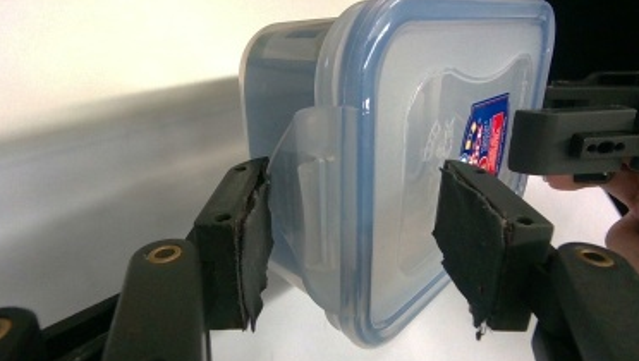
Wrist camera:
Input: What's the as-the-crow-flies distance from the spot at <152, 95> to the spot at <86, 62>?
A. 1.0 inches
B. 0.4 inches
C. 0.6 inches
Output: A
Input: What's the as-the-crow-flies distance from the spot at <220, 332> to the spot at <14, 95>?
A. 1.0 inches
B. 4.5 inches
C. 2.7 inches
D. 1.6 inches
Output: B
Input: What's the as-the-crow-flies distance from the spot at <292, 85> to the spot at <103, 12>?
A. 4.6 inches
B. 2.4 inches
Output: A
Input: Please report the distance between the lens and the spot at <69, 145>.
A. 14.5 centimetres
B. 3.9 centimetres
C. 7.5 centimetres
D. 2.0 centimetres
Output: A
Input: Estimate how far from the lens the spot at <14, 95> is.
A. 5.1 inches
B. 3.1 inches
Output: A
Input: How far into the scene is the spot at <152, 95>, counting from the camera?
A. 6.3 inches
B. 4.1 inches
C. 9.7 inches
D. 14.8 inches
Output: A
